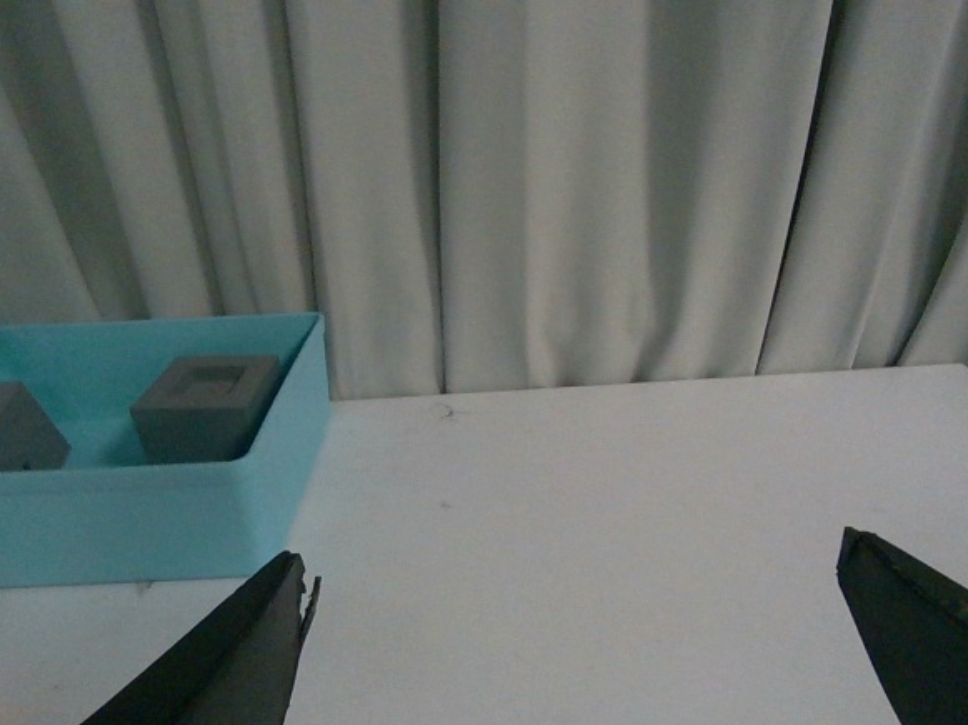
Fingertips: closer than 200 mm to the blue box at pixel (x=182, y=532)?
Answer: No
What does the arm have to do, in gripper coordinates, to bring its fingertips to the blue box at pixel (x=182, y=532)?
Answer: Left: 209 mm, then down: 213 mm, then forward: 252 mm
